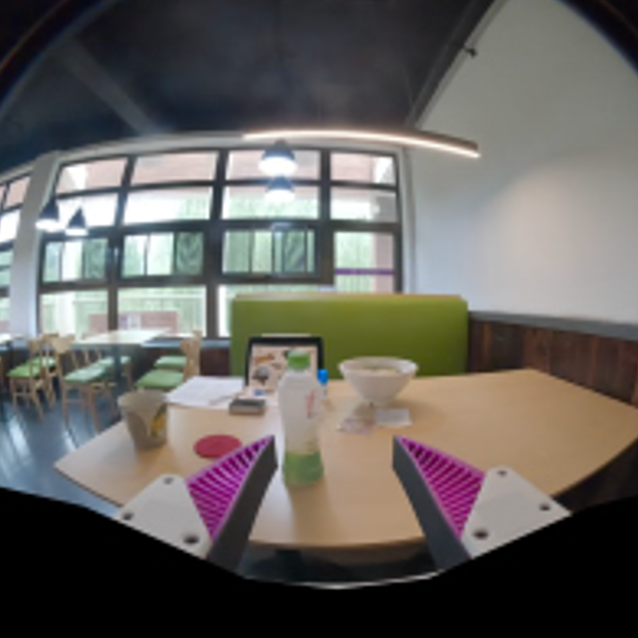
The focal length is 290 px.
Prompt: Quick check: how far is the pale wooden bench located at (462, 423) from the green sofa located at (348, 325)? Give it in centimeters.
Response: 96 cm

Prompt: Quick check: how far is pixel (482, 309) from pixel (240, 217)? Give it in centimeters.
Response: 278 cm

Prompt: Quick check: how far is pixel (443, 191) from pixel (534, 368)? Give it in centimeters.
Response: 195 cm

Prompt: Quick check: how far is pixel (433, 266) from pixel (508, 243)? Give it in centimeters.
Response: 123 cm

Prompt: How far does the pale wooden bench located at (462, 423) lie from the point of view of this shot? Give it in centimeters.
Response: 52 cm

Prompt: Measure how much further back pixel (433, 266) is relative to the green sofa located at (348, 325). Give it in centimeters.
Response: 117 cm

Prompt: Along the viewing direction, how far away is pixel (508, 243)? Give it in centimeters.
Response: 138 cm

